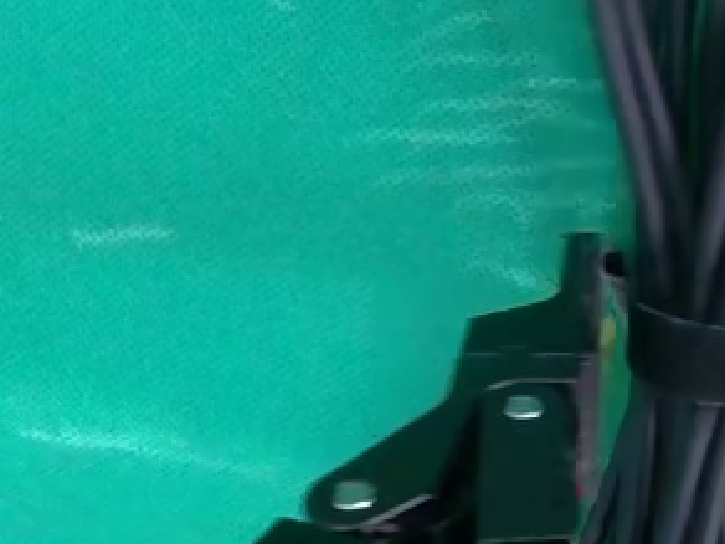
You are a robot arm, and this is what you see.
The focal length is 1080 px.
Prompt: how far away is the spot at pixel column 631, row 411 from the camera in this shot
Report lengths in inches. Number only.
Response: 6.2

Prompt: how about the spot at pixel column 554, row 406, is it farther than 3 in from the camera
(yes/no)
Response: yes

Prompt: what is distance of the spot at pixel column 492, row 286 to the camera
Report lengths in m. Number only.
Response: 0.187

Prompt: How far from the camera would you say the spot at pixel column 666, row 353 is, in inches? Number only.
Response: 5.8

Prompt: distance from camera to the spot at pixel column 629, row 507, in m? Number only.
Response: 0.157

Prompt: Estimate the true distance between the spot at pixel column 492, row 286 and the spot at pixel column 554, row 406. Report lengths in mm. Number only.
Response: 67

